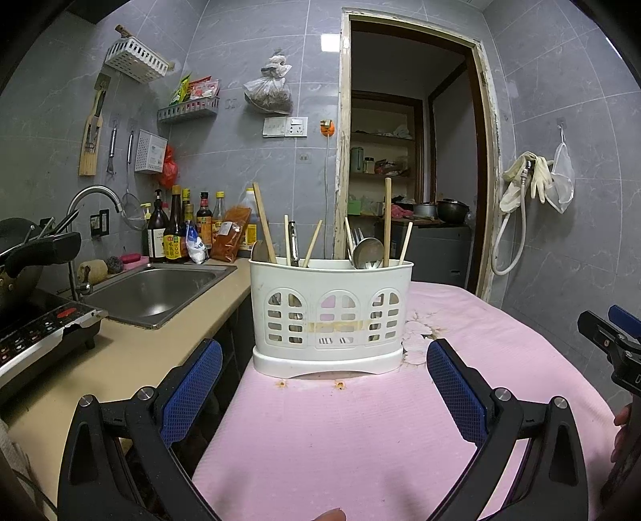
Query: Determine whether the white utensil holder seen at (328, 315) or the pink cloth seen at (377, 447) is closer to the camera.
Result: The pink cloth.
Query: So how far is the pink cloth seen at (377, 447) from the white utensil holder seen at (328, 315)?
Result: 13.8cm.
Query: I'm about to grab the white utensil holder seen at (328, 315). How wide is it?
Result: 17.1cm.
